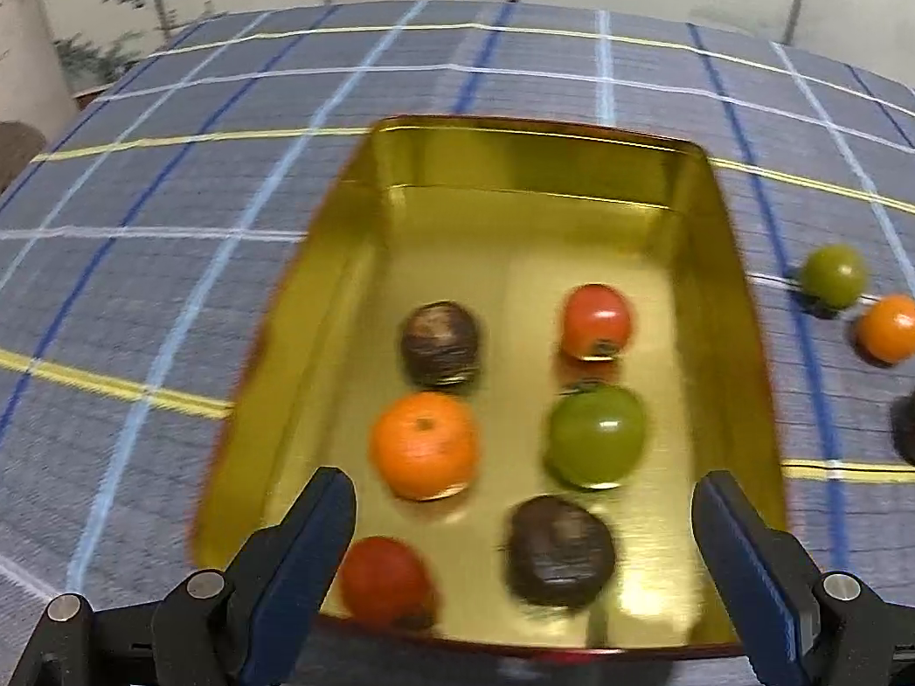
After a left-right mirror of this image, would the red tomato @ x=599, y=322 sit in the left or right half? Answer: left
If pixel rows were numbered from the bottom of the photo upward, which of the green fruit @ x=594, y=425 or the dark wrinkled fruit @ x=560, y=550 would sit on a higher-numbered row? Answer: the green fruit
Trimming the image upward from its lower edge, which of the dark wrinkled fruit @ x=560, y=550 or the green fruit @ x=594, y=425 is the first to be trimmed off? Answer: the dark wrinkled fruit
